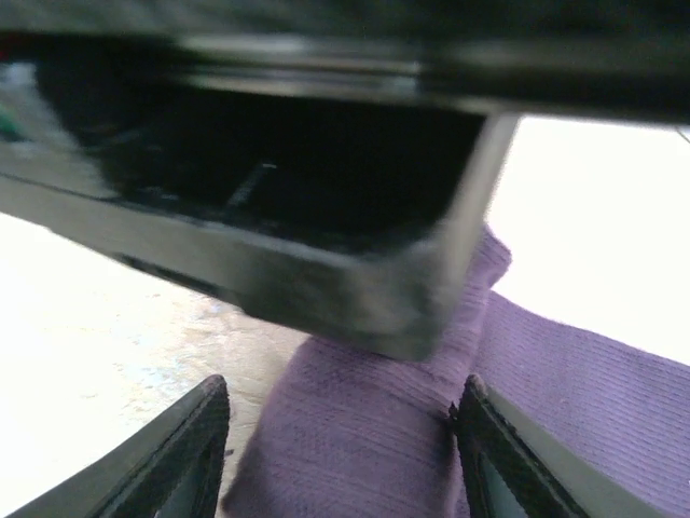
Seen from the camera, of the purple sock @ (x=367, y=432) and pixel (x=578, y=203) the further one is pixel (x=578, y=203).
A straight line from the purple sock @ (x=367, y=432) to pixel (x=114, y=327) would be 82 mm long.
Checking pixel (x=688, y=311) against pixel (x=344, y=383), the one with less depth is pixel (x=344, y=383).
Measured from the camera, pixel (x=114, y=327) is 127 mm away.
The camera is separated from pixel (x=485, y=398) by 83 mm.
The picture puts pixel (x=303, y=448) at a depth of 96 mm.
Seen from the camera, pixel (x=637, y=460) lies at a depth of 127 mm.
